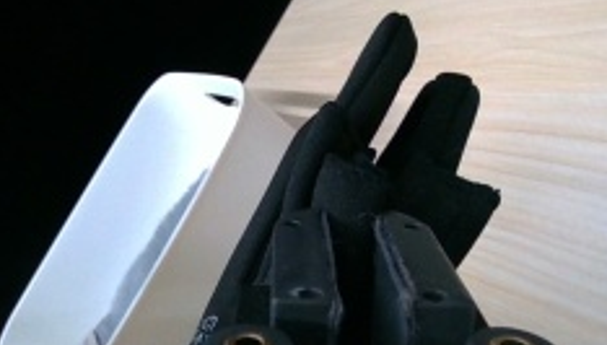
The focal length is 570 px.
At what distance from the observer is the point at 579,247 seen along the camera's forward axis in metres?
0.244

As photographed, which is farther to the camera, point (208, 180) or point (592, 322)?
point (208, 180)

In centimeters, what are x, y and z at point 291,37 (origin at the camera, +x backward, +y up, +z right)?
(-57.4, 13.4, -1.2)

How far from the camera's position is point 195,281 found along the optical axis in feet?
1.071

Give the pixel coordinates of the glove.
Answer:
(416, 149)

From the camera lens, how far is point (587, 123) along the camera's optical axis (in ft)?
0.898

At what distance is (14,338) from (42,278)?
0.174ft

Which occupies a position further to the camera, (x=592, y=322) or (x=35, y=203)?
(x=35, y=203)

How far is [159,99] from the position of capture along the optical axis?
48.6 centimetres

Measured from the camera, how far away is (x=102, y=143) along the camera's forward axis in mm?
1071

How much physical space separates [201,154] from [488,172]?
289 mm

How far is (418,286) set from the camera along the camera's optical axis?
7.6 cm

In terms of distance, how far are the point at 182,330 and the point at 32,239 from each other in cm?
82.6

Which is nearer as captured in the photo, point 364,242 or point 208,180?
point 364,242

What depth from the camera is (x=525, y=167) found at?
0.940 ft

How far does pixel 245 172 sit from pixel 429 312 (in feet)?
0.876

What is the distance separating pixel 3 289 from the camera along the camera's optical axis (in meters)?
1.013

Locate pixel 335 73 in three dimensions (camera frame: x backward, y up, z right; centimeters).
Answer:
(-47.2, 8.0, 2.6)
